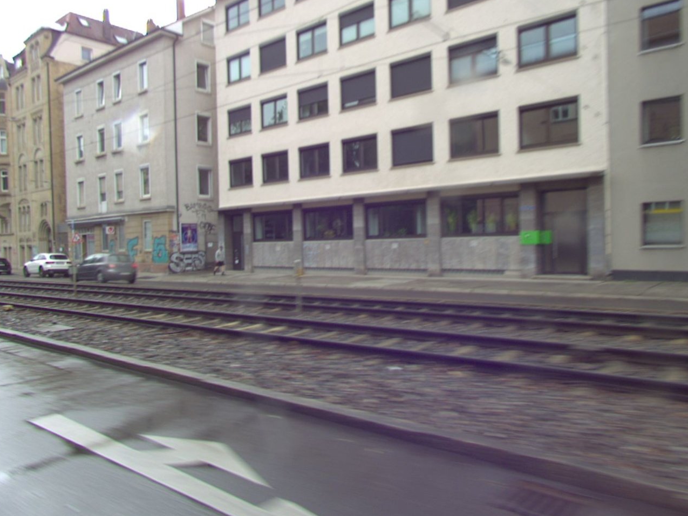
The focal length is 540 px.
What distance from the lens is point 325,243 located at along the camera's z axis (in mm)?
27155

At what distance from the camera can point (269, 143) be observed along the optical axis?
2977 centimetres

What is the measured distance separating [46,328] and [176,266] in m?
24.8

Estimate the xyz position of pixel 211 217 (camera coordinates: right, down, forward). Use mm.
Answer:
(-8838, -2598, 35690)

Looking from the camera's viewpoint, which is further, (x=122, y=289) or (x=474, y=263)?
(x=474, y=263)

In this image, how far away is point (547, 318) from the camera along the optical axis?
9.46m

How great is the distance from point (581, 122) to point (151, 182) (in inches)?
1012

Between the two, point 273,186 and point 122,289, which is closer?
point 122,289

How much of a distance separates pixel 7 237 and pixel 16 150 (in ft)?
27.2

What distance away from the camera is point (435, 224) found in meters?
23.0

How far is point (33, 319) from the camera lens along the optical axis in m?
11.2

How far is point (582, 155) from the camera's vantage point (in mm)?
19132

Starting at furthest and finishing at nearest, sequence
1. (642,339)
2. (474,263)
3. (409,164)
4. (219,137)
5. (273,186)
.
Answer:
(219,137)
(273,186)
(409,164)
(474,263)
(642,339)

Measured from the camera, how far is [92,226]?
4008 cm

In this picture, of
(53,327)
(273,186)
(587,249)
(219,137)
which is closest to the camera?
(53,327)

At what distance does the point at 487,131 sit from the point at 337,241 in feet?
29.4

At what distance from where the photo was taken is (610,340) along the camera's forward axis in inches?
314

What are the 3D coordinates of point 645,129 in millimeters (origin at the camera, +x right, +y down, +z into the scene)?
(10114, -4184, 18097)

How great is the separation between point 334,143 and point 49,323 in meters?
18.6

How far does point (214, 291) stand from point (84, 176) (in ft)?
94.2

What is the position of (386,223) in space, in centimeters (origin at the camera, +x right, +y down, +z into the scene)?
(212, -166, 2676)

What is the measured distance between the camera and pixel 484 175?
21584 millimetres
